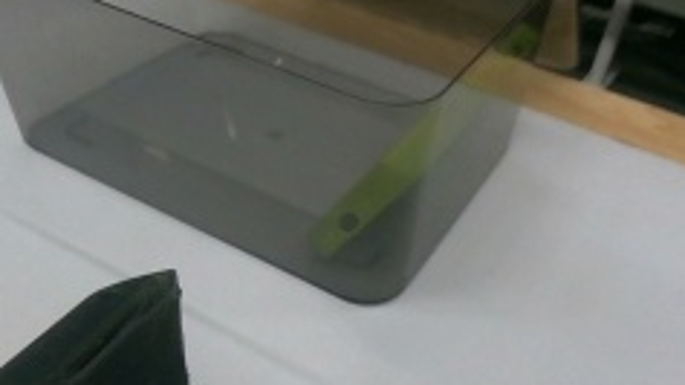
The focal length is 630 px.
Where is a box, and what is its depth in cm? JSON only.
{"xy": [261, 70], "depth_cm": 21.4}
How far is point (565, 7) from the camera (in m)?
0.353
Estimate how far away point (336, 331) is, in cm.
25.8
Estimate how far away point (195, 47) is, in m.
0.222
